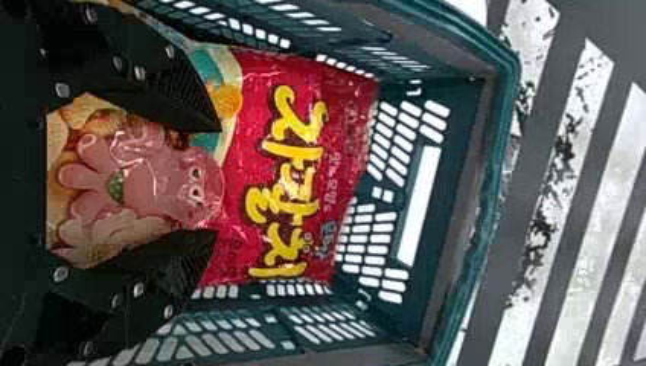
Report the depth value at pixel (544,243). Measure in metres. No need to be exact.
Around 2.05 m.
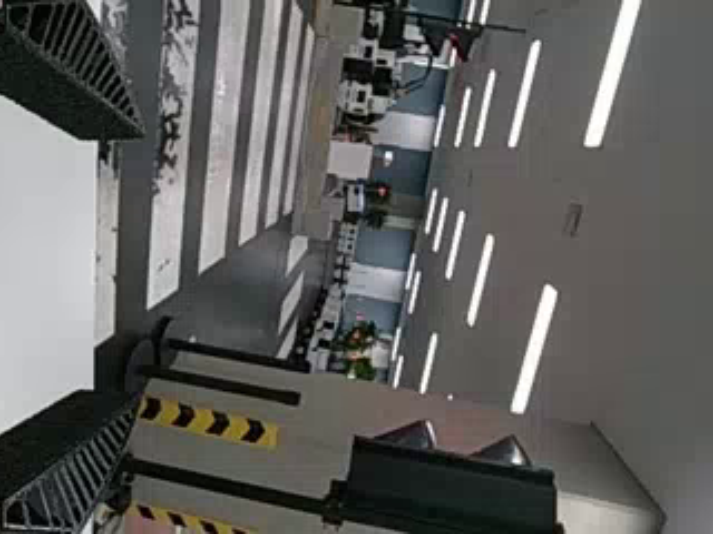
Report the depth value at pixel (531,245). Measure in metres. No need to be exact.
Around 4.93 m.
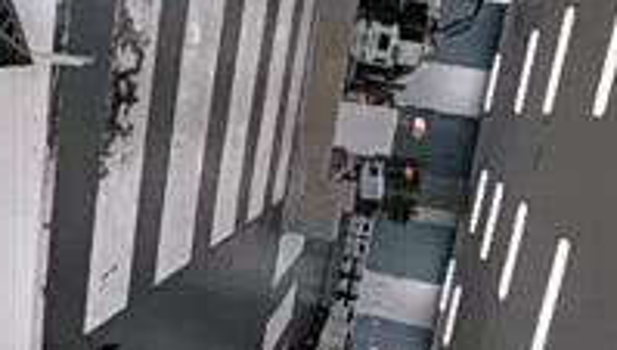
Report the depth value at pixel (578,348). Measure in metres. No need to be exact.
Around 5.25 m.
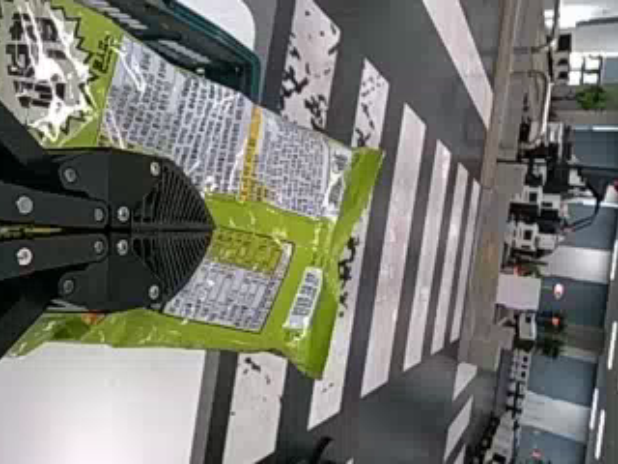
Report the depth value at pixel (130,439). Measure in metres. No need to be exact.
Around 0.54 m.
